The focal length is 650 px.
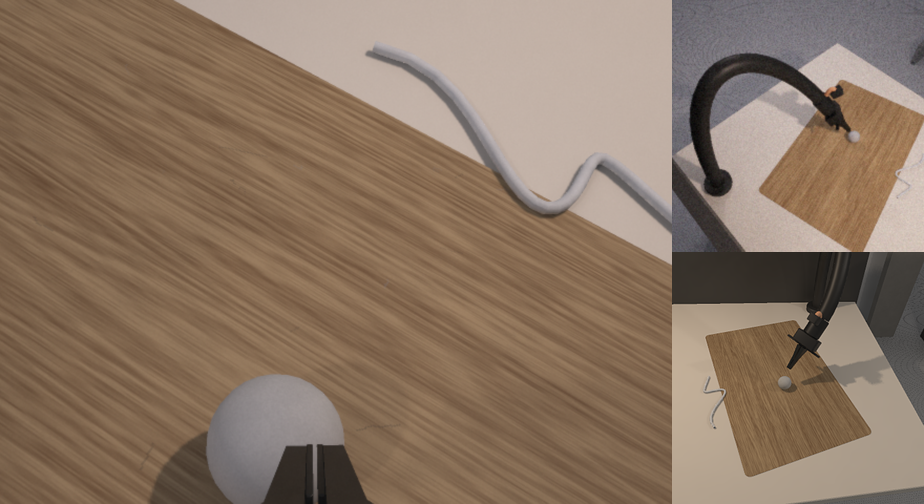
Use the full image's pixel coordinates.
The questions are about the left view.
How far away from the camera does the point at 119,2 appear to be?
355mm

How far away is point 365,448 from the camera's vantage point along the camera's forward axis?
0.231m

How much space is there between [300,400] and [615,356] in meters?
0.157

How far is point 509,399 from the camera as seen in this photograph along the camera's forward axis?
0.256 meters

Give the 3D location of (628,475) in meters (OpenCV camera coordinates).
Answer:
(0.110, 0.084, 0.247)

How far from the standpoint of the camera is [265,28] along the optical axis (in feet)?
1.216

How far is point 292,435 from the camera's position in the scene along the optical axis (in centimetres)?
18.5

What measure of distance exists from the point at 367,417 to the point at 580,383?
93mm

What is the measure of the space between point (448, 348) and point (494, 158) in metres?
0.118

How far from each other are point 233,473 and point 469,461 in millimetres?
94

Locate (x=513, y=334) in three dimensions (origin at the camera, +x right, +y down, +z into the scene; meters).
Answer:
(0.075, 0.035, 0.276)

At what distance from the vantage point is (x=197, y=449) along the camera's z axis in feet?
0.718

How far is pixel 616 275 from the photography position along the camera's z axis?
0.309 m

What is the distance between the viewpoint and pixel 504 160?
333mm

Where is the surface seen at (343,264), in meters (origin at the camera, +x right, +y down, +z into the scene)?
(0.003, 0.005, 0.279)

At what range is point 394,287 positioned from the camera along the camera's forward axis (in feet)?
0.910
